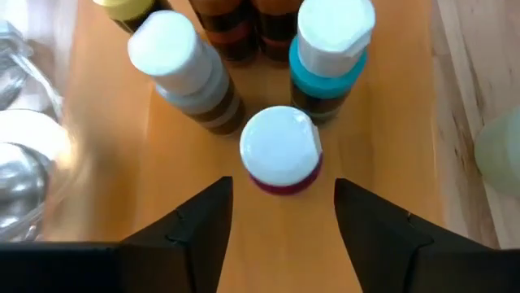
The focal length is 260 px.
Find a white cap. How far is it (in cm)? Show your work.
Position in the image: (336, 21)
Edges: (298, 38), (370, 38)
Apparent size = 370 - 298 = 72 px
Actual size ~ 2.5 cm
Distance = focal length * actual size / apparent size = 260 * 2.5 / 72 = 9.0 cm
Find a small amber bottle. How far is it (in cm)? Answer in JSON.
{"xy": [224, 15], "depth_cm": 14.1}
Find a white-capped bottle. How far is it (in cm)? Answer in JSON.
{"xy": [172, 56], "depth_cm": 9.7}
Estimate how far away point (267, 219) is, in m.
0.181
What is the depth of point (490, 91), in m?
0.177
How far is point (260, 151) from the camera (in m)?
0.086
